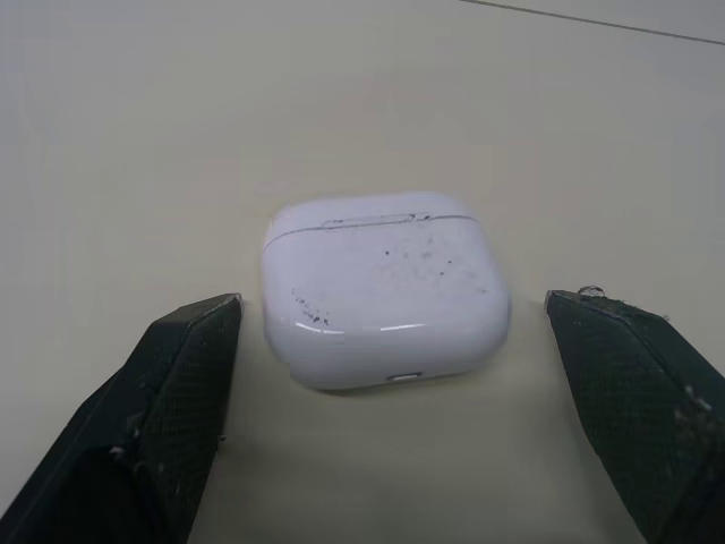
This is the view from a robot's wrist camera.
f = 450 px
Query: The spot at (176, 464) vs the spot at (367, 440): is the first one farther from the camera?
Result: no
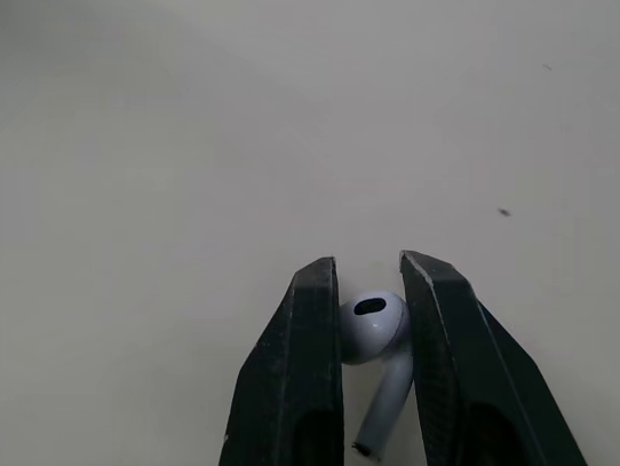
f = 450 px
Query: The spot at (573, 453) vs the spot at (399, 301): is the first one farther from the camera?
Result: no
